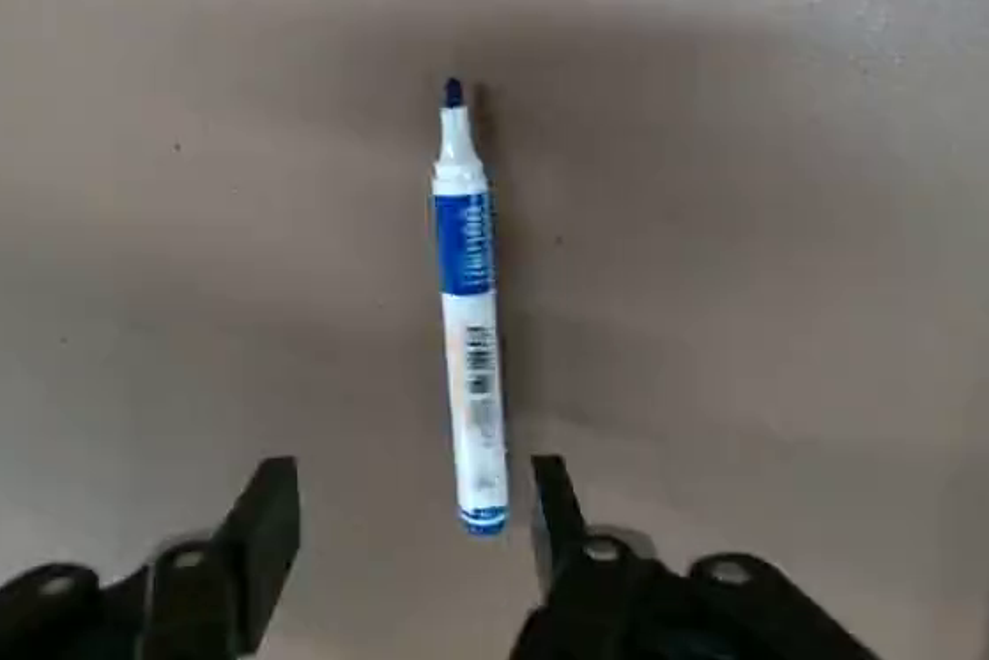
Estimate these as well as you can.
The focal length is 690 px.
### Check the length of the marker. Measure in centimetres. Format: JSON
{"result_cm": 13.7}

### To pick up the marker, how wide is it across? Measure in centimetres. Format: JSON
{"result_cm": 1.5}

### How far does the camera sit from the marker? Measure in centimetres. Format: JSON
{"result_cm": 19.1}

